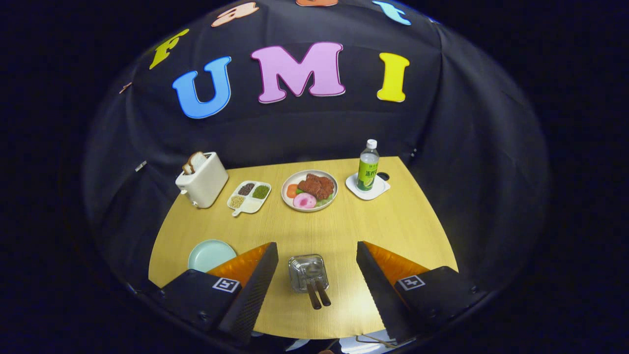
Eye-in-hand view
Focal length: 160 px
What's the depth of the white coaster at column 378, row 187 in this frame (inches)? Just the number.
21.9
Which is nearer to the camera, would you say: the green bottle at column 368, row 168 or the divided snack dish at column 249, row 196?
green bottle
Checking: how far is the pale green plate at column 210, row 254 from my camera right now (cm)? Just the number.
37.3
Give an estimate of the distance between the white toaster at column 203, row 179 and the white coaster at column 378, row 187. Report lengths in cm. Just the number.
66.6
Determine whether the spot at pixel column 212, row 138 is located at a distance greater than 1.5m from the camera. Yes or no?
No.
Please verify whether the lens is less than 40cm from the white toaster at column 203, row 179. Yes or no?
No.
